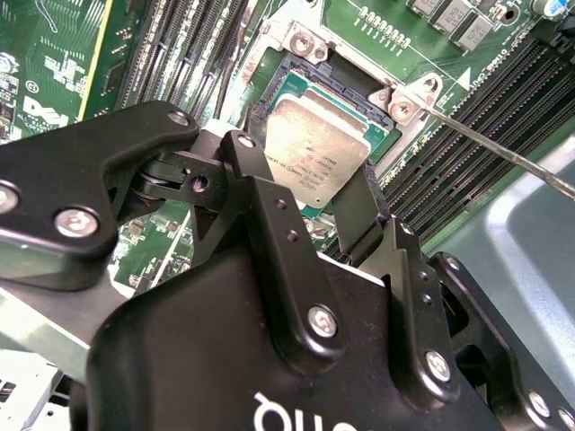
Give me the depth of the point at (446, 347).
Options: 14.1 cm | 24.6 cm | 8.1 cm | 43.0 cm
8.1 cm
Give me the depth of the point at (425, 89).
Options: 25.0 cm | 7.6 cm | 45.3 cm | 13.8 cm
13.8 cm
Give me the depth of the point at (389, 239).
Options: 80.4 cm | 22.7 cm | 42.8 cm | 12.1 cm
12.1 cm
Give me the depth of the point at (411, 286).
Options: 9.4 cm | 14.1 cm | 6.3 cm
9.4 cm
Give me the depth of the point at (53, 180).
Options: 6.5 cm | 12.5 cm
6.5 cm
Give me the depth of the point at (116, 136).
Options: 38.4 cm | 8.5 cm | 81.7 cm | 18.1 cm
8.5 cm
